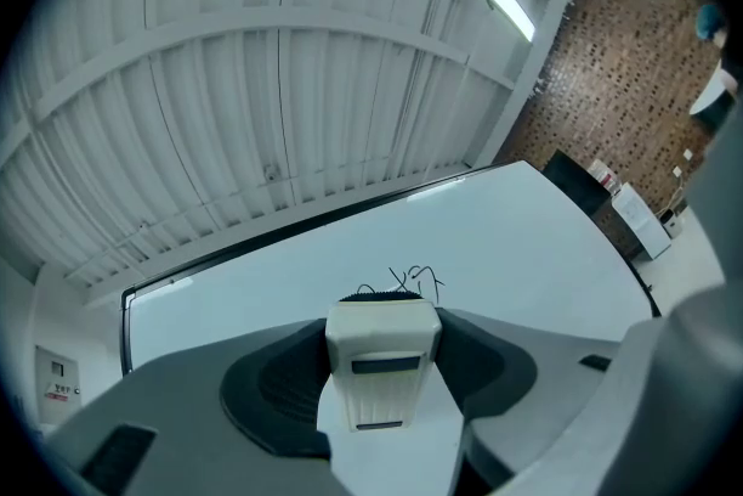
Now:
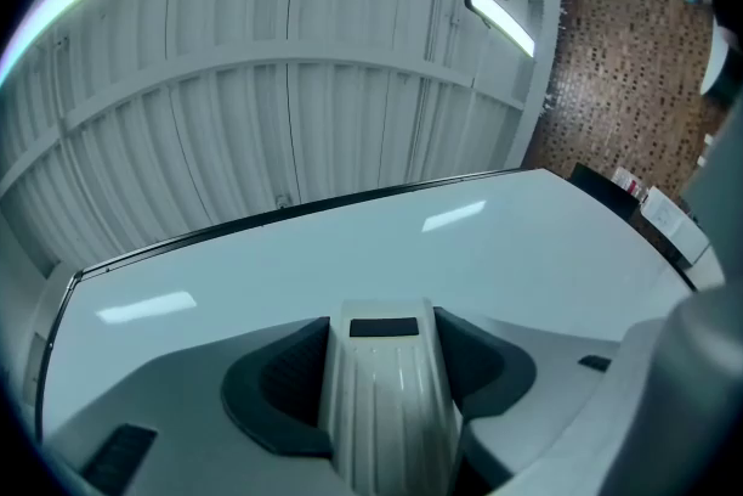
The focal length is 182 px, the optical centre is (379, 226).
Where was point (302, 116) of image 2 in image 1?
[293, 85]
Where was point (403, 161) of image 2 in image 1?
[391, 130]
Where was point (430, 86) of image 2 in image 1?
[424, 59]
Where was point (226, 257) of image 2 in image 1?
[310, 254]
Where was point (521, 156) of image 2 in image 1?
[505, 133]
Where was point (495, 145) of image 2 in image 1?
[482, 120]
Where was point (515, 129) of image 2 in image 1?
[502, 107]
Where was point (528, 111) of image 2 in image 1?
[518, 91]
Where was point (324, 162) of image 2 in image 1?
[314, 132]
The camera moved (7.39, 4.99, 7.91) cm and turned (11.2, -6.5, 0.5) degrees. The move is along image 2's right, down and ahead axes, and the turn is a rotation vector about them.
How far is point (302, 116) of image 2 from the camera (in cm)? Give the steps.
Match in image 1: (293, 85)
Lens distortion: too large to triangulate
Estimated depth ≈ 105.3 cm
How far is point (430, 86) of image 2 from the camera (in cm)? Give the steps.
Match in image 1: (424, 59)
Lens distortion: too large to triangulate
Estimated depth ≈ 133.2 cm
